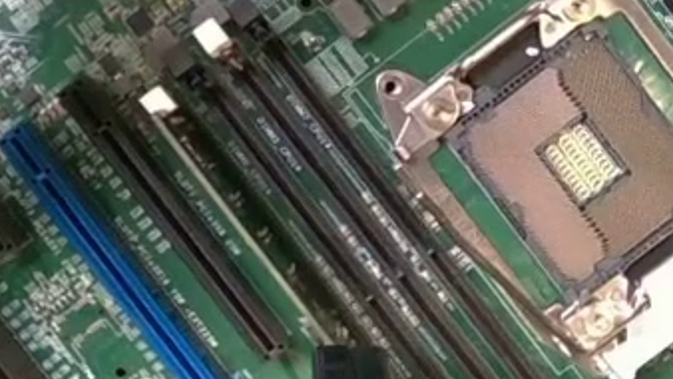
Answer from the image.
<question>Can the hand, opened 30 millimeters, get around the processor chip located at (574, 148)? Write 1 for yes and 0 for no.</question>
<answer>0</answer>
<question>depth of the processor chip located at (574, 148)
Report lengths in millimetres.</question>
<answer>212</answer>
